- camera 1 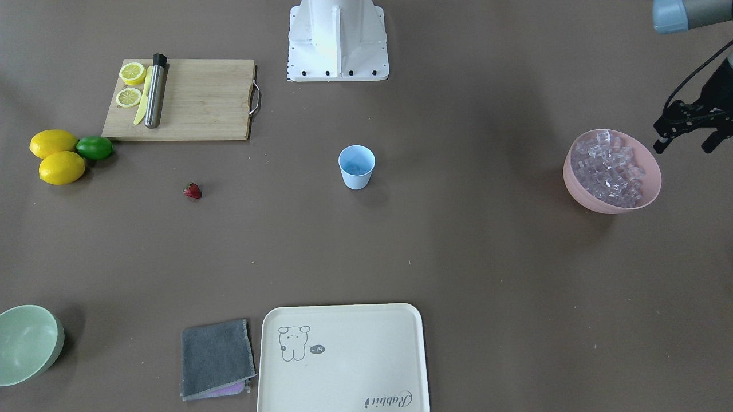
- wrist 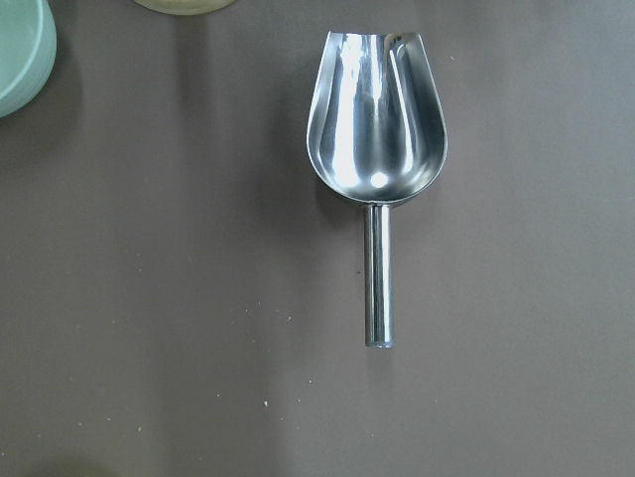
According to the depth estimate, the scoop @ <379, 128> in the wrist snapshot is 336 millimeters from the camera.
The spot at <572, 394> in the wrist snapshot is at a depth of 345 millimeters.
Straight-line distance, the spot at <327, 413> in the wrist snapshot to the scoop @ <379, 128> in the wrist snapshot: 216 millimeters.
